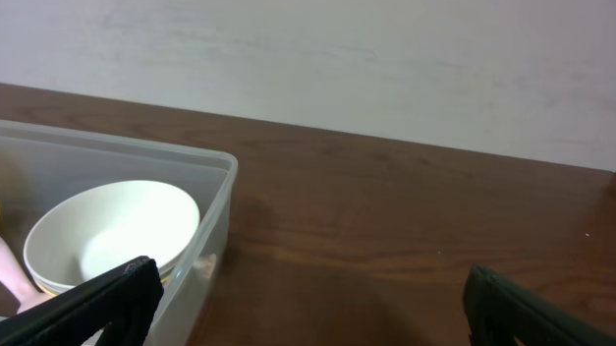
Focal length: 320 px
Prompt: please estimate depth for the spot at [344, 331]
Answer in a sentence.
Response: In this image, the depth of the spot at [344, 331] is roughly 0.267 m.

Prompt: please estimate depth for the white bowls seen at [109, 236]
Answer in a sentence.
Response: In this image, the depth of the white bowls seen at [109, 236] is roughly 0.267 m.

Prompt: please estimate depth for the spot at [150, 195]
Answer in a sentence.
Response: In this image, the depth of the spot at [150, 195] is roughly 0.292 m.

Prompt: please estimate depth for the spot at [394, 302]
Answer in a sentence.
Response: In this image, the depth of the spot at [394, 302] is roughly 0.298 m.

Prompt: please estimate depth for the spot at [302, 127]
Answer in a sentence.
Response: In this image, the depth of the spot at [302, 127] is roughly 0.615 m.

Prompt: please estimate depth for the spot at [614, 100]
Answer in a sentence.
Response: In this image, the depth of the spot at [614, 100] is roughly 0.532 m.

